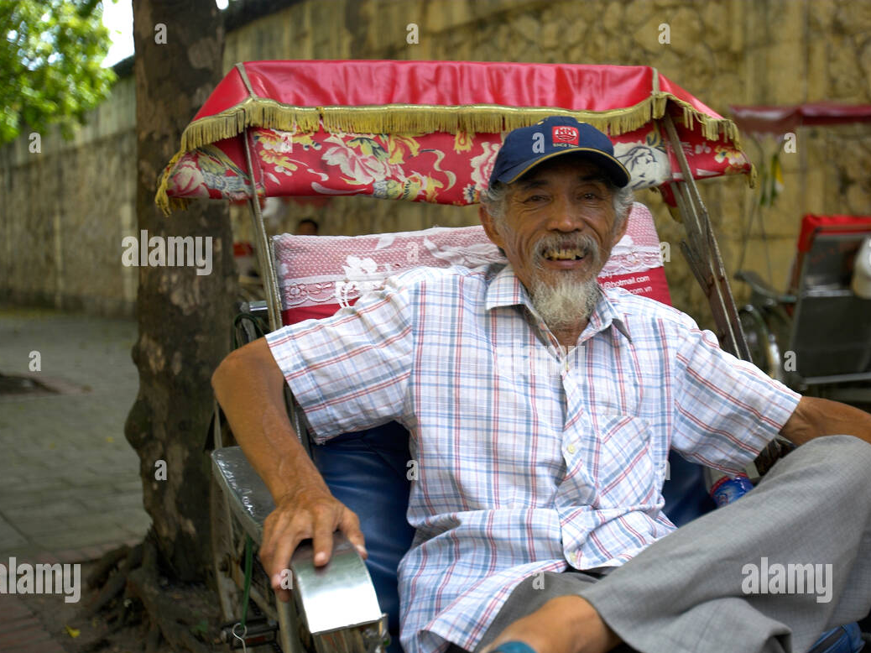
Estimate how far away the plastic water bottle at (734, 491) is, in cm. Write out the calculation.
Edge pixels: (712, 499), (749, 478)
Physical size ≈ 10.8 cm
Size in pixels = √((749 - 712)² + (499 - 478)²) = 43 px
Focal length ≈ 1020 px
Depth = focal length × physical size / size in pixels = 1020 × 10.8 / 43 = 256.2 cm
